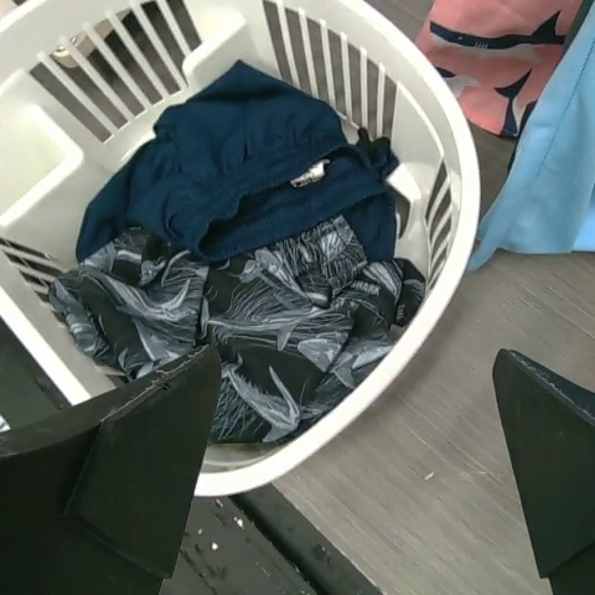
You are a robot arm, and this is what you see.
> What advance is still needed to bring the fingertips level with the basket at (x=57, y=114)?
32.0 cm
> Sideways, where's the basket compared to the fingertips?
27.5 cm left
